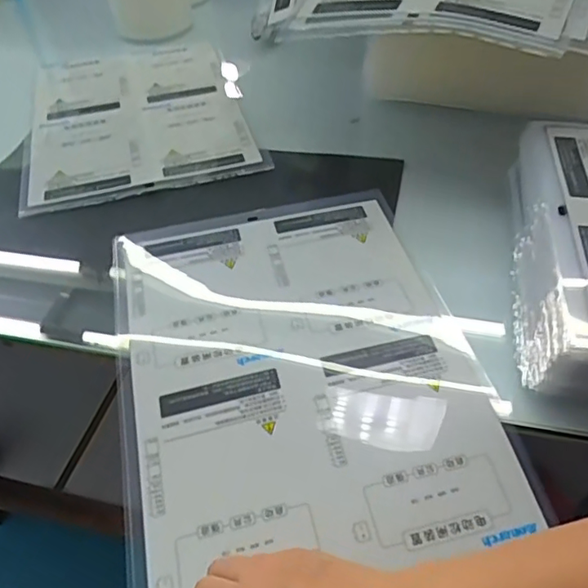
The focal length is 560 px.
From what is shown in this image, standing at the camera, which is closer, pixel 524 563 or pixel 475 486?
pixel 524 563

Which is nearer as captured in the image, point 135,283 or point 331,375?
point 331,375

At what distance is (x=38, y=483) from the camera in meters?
1.06

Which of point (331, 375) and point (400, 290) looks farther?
point (400, 290)

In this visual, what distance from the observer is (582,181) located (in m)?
0.50

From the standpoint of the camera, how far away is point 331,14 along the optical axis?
60.1cm

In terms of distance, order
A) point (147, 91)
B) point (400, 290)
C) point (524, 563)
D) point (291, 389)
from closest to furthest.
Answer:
point (524, 563), point (291, 389), point (400, 290), point (147, 91)

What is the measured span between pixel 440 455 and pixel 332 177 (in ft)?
1.34

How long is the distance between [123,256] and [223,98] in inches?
13.89

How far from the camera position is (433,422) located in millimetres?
419

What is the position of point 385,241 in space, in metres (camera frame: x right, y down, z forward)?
(0.095, -0.055, 0.578)

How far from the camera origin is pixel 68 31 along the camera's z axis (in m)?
1.09

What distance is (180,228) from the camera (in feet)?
1.98

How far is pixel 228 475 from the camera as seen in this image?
0.41 m

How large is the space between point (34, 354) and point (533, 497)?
129.3cm

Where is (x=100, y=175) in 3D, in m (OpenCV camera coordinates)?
(-0.236, -0.145, 0.677)

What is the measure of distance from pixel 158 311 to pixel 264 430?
165 mm

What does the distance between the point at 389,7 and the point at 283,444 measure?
1.511 ft

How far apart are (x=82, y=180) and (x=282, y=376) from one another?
15.30 inches

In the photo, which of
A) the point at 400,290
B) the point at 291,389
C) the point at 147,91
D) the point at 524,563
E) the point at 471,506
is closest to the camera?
the point at 524,563

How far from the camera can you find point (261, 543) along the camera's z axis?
38.1cm

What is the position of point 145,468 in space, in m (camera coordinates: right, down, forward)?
(-0.112, 0.131, 0.418)

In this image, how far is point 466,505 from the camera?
0.39 meters
